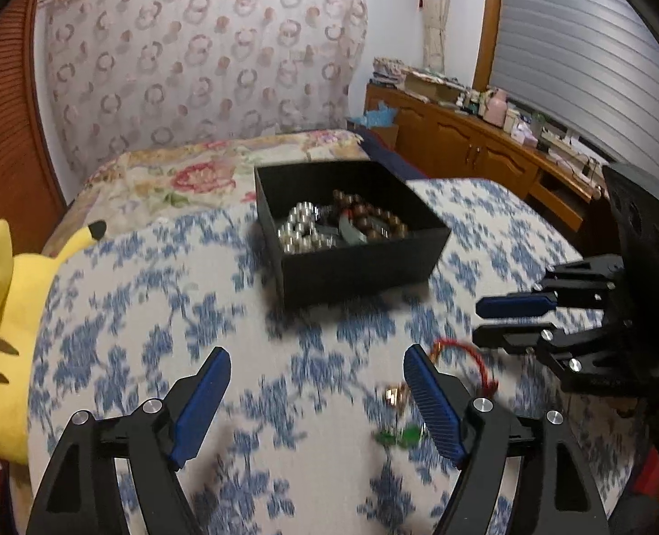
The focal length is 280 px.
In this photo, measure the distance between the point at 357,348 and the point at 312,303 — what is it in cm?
4.6

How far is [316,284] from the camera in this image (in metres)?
0.18

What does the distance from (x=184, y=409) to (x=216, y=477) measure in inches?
3.19

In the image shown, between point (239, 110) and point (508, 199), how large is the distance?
6.111 ft

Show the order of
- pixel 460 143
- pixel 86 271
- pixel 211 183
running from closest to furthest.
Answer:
pixel 86 271
pixel 211 183
pixel 460 143

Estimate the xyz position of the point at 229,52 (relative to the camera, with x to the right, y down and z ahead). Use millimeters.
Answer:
(-639, -1444, 1333)

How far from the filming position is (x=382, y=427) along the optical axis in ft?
0.46

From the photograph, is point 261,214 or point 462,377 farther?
point 261,214

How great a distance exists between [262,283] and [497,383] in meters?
0.20

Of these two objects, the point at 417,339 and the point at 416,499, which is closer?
the point at 416,499

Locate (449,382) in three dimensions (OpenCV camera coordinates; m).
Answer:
(0.044, 0.041, 0.087)

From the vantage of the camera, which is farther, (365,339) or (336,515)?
(365,339)

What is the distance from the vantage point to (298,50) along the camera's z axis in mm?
1499

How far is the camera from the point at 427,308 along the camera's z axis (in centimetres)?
21.0

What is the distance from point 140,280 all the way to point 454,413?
9.54 inches

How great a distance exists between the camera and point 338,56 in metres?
1.62

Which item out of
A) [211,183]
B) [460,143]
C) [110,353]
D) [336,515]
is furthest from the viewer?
[460,143]

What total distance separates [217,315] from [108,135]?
2.03 meters

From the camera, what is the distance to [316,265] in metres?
0.17

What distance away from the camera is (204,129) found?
1636 mm

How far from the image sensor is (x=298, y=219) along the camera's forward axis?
0.24 meters

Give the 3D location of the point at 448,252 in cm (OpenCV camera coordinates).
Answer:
(12.2, -1.7, 26.5)

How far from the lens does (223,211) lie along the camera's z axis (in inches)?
10.84
